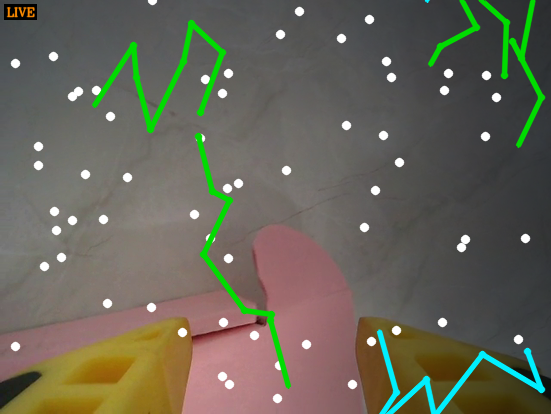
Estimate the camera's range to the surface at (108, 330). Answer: 12.0 cm
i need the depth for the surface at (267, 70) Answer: 17.0 cm
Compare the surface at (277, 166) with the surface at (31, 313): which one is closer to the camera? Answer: the surface at (31, 313)
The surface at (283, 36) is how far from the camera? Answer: 17.5 cm
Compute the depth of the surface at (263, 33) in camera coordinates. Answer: 16.9 cm
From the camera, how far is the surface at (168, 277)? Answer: 14.5 cm
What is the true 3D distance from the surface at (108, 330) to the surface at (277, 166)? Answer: 10.3 cm
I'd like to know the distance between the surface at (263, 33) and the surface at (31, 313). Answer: 15.9 cm
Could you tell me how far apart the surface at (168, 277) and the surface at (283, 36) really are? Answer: 13.2 cm
